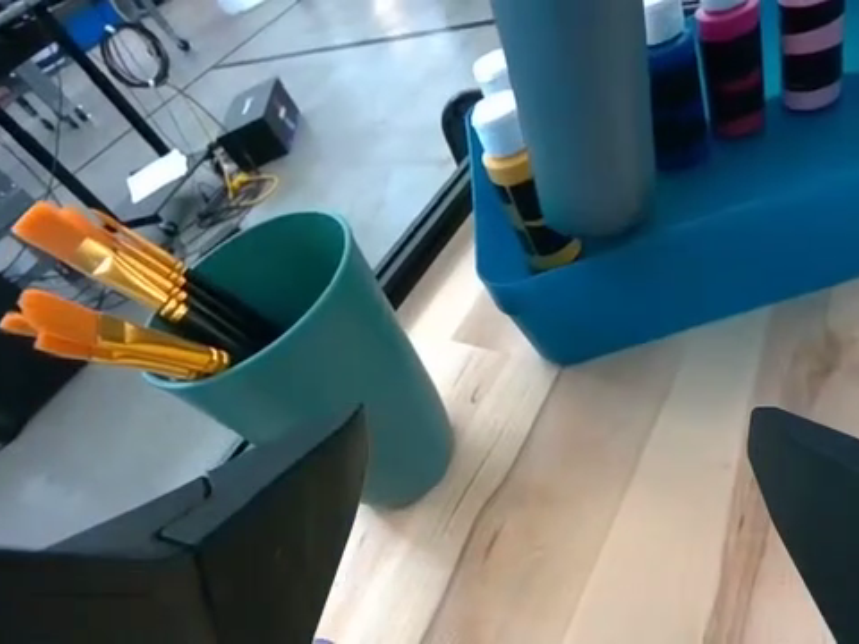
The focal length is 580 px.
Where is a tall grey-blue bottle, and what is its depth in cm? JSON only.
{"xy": [571, 42], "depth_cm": 18.7}
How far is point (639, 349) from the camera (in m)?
0.280
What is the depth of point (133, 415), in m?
1.891
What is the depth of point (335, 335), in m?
0.192
